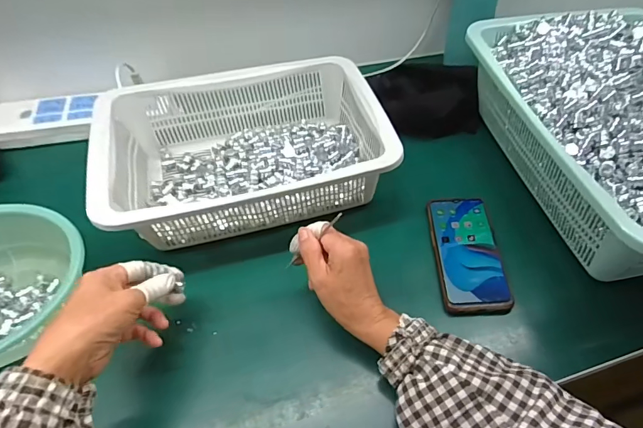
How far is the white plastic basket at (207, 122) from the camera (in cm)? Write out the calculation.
Edges: (85, 194), (403, 146)
True span parallel to the image plane ≈ 41.3 cm
Span in the image = √((403 − 85)² + (194 − 146)²) = 322 px
Focal length ≈ 410 px
Distance = focal length × true span / span in the image = 410 × 41.3 / 322 = 52.6 cm
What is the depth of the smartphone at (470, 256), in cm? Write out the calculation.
Edges: (459, 199), (480, 314)
True span parallel to the image plane ≈ 13.8 cm
Span in the image = √((480 − 459)² + (314 − 199)²) = 117 px
Distance = focal length × true span / span in the image = 410 × 13.8 / 117 = 48.4 cm
